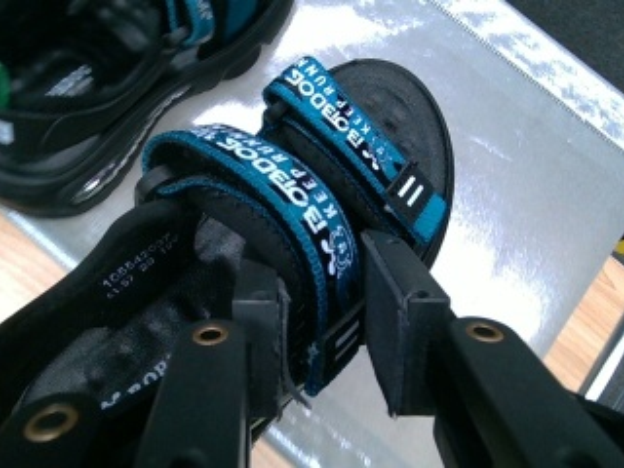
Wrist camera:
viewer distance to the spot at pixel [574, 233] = 237 millimeters
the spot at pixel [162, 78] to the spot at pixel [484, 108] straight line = 174 millimeters
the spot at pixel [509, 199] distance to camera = 235 millimeters
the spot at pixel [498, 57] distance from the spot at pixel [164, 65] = 190 millimeters
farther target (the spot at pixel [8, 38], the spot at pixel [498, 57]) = The spot at pixel [498, 57]
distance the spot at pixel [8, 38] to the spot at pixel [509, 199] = 250 millimeters
